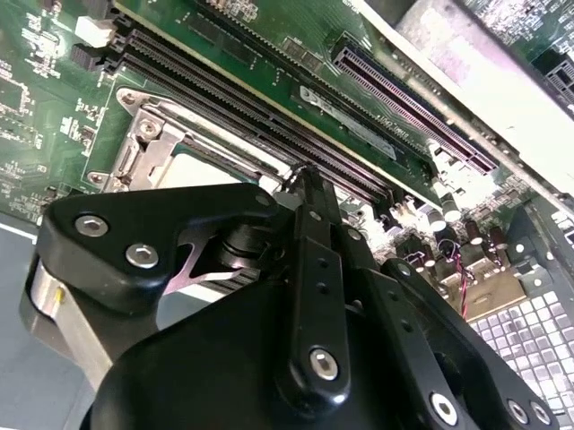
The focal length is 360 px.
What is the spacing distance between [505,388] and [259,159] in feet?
0.42

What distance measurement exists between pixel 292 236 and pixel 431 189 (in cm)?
7.6

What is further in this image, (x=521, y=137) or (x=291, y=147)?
(x=291, y=147)

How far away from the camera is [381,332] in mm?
82

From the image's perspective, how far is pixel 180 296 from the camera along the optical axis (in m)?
0.25

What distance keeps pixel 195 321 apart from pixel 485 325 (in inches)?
7.39

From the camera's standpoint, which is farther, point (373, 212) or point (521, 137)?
point (373, 212)

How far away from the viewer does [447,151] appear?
0.541ft

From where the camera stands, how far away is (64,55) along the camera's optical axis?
13.9cm

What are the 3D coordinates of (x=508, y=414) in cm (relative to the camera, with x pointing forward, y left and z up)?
(7.6, -4.8, -4.4)

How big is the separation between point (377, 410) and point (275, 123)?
0.12m

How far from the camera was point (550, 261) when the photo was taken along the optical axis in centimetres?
18.3

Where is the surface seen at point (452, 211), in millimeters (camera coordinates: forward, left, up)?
(181, -85, 0)

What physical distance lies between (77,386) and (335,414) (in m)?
0.18

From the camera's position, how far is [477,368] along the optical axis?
0.09 meters

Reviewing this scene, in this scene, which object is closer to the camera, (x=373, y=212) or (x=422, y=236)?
(x=373, y=212)

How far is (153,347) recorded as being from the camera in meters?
0.06

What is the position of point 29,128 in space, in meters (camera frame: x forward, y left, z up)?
(0.164, 0.120, 0.039)

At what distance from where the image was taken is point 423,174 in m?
0.15

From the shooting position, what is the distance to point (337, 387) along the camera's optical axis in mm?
62

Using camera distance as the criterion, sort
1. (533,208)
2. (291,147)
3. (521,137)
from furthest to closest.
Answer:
(533,208) > (291,147) > (521,137)

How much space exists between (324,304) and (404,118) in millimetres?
104

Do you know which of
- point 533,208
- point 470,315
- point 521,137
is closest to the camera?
point 521,137
